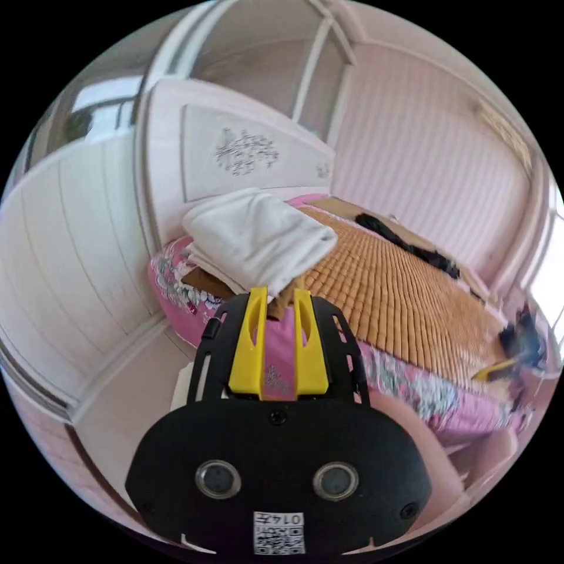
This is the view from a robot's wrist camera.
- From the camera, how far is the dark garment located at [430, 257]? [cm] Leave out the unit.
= 96.8
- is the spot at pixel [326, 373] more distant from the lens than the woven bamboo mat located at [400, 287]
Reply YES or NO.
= NO
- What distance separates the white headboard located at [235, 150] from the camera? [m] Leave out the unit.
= 0.573
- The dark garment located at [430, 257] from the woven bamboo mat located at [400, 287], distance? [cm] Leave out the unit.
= 80.1
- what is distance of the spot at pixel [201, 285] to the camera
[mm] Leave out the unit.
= 395
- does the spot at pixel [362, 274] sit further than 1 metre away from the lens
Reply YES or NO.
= NO
